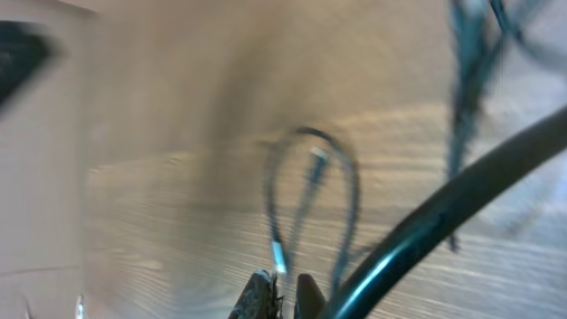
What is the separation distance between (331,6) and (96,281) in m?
0.749

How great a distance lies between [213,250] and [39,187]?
2.031 ft

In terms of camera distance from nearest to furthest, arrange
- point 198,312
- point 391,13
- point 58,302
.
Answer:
point 391,13 → point 198,312 → point 58,302

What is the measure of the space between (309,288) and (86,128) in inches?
37.39

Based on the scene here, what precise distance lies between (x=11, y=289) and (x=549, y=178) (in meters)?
0.963

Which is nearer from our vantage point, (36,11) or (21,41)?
(21,41)

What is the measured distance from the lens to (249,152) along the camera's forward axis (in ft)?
1.277

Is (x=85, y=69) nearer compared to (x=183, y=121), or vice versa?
(x=183, y=121)

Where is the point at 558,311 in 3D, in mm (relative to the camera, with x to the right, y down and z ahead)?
(143, 79, 183)

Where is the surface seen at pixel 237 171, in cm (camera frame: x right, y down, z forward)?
(-5.0, 1.4, 40.4)

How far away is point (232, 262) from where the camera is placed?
15.98 inches

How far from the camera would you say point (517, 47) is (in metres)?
0.202

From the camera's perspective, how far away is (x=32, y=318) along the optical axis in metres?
0.795

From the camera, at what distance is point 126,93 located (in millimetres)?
685

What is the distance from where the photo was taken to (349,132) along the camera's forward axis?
290 millimetres

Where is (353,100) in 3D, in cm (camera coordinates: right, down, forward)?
(5.6, -4.7, 28.9)

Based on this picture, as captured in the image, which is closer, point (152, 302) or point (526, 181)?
point (526, 181)

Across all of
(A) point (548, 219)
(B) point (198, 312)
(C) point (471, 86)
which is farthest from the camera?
(B) point (198, 312)

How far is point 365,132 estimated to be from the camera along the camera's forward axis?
0.915 feet

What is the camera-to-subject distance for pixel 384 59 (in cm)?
26.9

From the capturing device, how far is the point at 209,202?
44.6 centimetres

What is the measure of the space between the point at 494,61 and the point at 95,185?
81.8cm

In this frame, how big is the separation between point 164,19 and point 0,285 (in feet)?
2.160
